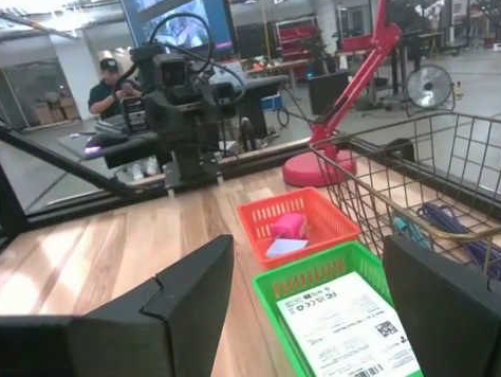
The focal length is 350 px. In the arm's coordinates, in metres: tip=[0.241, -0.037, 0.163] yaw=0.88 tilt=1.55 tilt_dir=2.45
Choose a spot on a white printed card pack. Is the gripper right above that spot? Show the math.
White printed card pack: pixel (345, 315)
Spot straight below the gripper: below the image
Error right in the image ~ 0.025 m
Error up in the image ~ 0.131 m
Image right, in the arm's axes = (cos(yaw), sin(yaw)) = (cos(0.88), sin(0.88)) = (0.637, 0.771)
Image up, in the arm's axes = (-sin(yaw), cos(yaw)) = (-0.771, 0.637)
Move = error right * image right + error up * image up = 0.025 * (0.637, 0.771) + 0.131 * (-0.771, 0.637) = (-0.085, 0.103) m
New position = tip + move = (0.241, -0.037) + (-0.085, 0.103) = (0.156, 0.066) m
Distance to move = sqrt((-0.085)**2 + 0.103**2) = 0.134 m
Lined up (within 0.02 m)? 0.134 >= 0.02, so no
